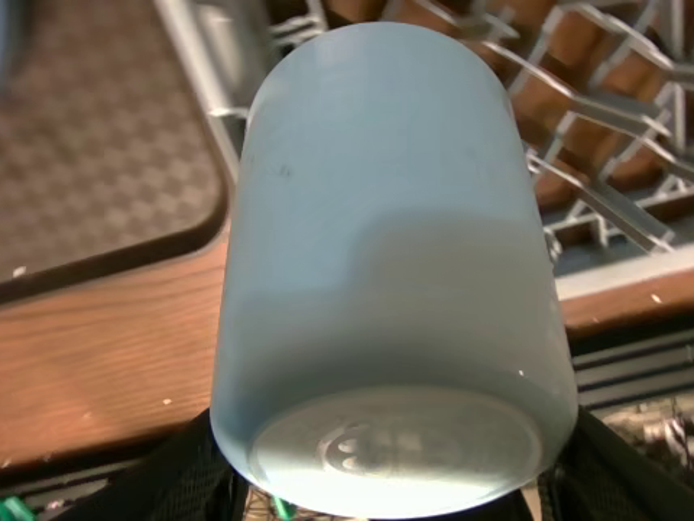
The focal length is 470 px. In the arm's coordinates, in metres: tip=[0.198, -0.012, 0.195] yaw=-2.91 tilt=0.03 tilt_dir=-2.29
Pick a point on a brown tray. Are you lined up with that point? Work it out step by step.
Brown tray: at (84, 172)
Going straight down, the gripper lands at: (371, 178)
Gap right in the picture: about -0.174 m
Gap up in the picture: about 0.003 m
Picture right, in the arm's axes = (cos(yaw), sin(yaw)) = (cos(-2.91), sin(-2.91)) = (-0.973, -0.230)
Picture up, in the arm's axes = (-sin(yaw), cos(yaw)) = (0.230, -0.973)
Move = gap right * picture right + gap up * picture up = -0.174 * (-0.973, -0.230) + 0.003 * (0.230, -0.973) = (0.170, 0.037) m
Goal = tip + move = (0.198, -0.012) + (0.170, 0.037) = (0.368, 0.025) m
Length of the move = sqrt(0.170^2 + 0.037^2) = 0.174 m
Lined up (within 0.02 m)? 0.174 >= 0.02, so no
